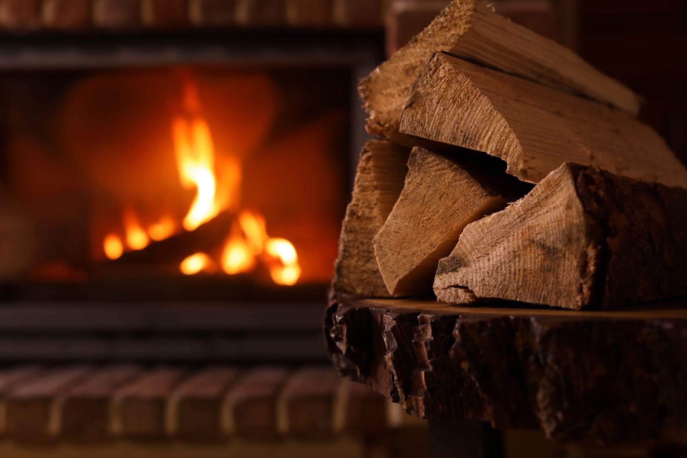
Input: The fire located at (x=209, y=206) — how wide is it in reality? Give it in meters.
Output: 0.32 metres
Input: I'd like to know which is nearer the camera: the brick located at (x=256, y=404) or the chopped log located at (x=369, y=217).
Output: The chopped log
